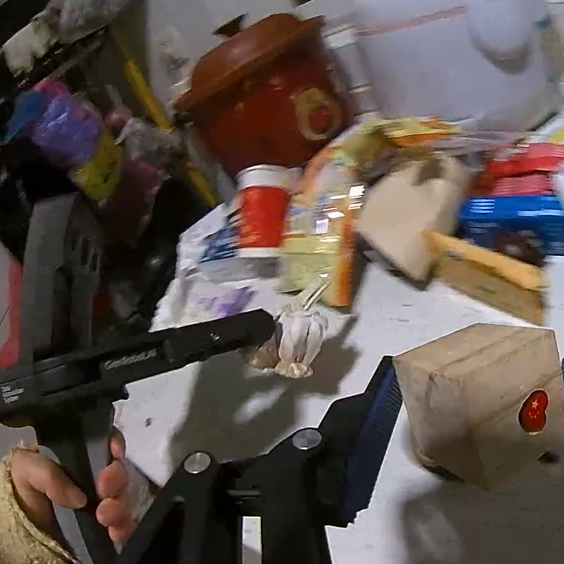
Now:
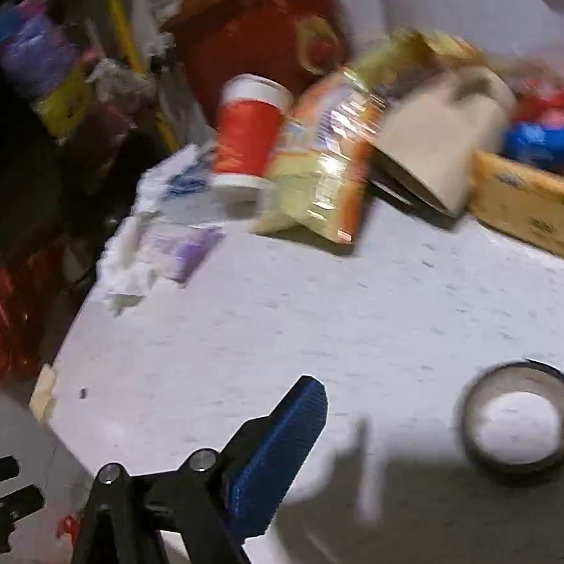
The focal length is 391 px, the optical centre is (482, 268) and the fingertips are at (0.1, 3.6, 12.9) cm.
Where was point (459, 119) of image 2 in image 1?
[420, 199]
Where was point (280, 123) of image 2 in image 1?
[287, 201]
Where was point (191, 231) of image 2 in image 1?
[227, 290]
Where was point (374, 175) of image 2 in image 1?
[362, 247]
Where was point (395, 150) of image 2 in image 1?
[371, 233]
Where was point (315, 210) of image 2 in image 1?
[316, 280]
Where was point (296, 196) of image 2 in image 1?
[301, 270]
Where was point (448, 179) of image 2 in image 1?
[412, 255]
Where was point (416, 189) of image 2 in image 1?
[392, 261]
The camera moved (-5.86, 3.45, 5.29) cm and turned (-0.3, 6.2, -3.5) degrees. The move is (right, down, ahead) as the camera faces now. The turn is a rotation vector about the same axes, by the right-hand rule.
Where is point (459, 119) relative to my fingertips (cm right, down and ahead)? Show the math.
Same point in image 1: (420, 199)
Lens distortion: small
With the camera's turn undone = (420, 199) rotated by (0.3, -6.2, 3.5) degrees = (380, 190)
Disparity in x = 380 - 459 = -79 px
Pixels from centre = 380 - 482 = -102 px
Depth = (focal length · move right - pixels from centre · move ahead) / disparity = (391 · (-5.86) - (-102) · 5.29) / (-79) = (-2291.26 - (-539.58)) / (-79) = -1751.68 / (-79) = 22.2 cm
Right of the camera ≈ -1.4 cm
Down from the camera ≈ -8.9 cm
Offset = (right, down, depth) - fingertips = (-1.4, -8.9, 22.2) - (0.1, 3.6, 12.9) = (-1.5, -12.5, 9.3) cm
Would the fingertips close on that exact spot? no
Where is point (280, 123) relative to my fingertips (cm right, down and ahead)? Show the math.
Same point in image 1: (287, 201)
Lens distortion: too large to triangulate
Estimated depth ≈ 25.8 cm
Right of the camera ≈ -15.6 cm
Down from the camera ≈ -11.2 cm
Offset = (right, down, depth) - fingertips = (-15.6, -11.2, 25.8) - (0.1, 3.6, 12.9) = (-15.7, -14.8, 12.9) cm
Would the fingertips close on that exact spot? no
